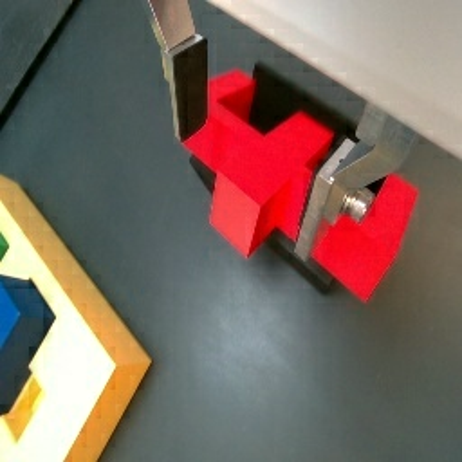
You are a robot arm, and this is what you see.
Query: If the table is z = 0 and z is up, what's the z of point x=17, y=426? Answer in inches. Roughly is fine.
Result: ~2 inches
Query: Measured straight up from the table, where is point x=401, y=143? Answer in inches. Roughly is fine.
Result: ~5 inches
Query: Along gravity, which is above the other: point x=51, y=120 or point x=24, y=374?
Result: point x=24, y=374
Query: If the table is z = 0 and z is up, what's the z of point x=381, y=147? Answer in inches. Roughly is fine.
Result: ~5 inches
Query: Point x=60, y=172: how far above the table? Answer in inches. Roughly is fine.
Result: ~0 inches
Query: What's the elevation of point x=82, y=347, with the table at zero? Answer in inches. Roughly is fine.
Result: ~2 inches
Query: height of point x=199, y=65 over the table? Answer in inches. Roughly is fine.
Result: ~4 inches
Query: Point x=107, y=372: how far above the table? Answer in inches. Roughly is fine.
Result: ~2 inches
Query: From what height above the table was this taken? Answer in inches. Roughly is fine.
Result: ~9 inches
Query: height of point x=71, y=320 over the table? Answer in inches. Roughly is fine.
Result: ~2 inches
